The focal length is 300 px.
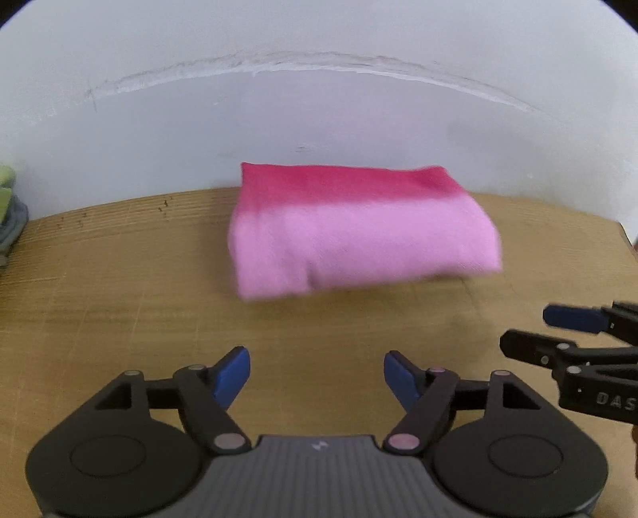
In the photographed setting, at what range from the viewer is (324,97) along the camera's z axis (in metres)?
0.32

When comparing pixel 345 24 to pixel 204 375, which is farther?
pixel 345 24

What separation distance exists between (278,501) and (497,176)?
1.727 ft

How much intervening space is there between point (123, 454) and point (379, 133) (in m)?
0.41

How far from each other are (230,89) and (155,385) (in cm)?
34.2

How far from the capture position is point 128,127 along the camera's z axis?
0.996 ft

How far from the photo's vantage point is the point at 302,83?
0.30 metres

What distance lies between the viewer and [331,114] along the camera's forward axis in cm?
33.7

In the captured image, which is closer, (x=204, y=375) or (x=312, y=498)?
(x=312, y=498)

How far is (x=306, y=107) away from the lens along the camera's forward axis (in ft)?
1.07

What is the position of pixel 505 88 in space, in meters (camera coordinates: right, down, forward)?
(0.265, -0.263, 0.303)

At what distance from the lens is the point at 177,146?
1.107 ft

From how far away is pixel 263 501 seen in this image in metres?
0.04

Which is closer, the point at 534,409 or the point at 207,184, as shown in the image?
the point at 534,409

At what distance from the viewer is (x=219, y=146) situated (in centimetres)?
35.0

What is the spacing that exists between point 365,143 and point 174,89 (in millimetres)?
264

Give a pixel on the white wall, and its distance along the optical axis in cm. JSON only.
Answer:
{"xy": [319, 100], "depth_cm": 32.2}

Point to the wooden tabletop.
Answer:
[120, 303]

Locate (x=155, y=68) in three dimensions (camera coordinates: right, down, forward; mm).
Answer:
(-207, -255, 264)
